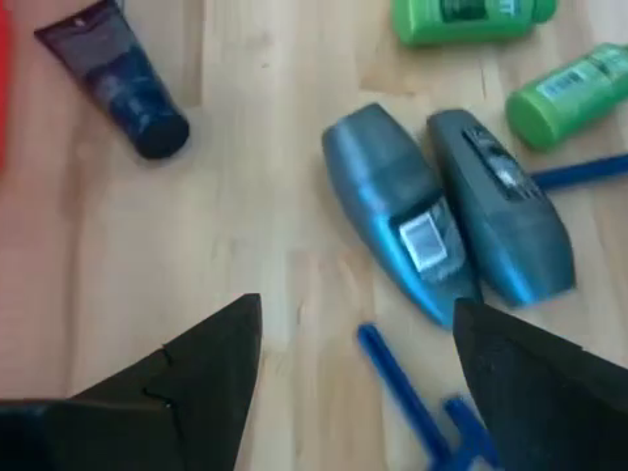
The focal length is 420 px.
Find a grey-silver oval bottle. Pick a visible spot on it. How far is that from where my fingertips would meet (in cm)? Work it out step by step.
Where the fingertips would meet: at (359, 313), depth: about 11.0 cm
Grey-silver oval bottle: at (390, 194), depth: about 19.8 cm
Forward = object depth - fingertip depth = 19.8 - 11.0 = 8.8 cm
Right of the fingertips: about 2.3 cm
Down from the fingertips: about -4.0 cm
Total distance = sqrt(forward^2 + right^2 + down^2) = sqrt(8.8^2 + 2.3^2 + (-4.0)^2) = 9.9 cm
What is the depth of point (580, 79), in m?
0.245
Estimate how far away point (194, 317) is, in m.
0.206
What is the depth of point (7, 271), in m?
0.201
